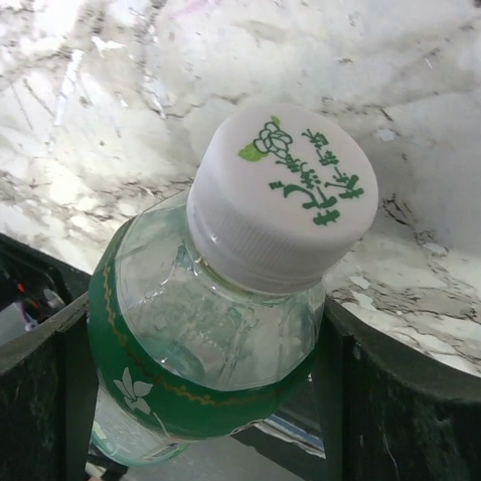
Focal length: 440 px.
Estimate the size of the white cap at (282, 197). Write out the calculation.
True span: about 3.8 cm
Edges: (240, 283), (323, 117)
Span in the image = sqrt((323 - 240)^2 + (283 - 117)^2) = 186 px
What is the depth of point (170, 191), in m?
0.228
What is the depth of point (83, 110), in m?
0.233
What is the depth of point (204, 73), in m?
0.172
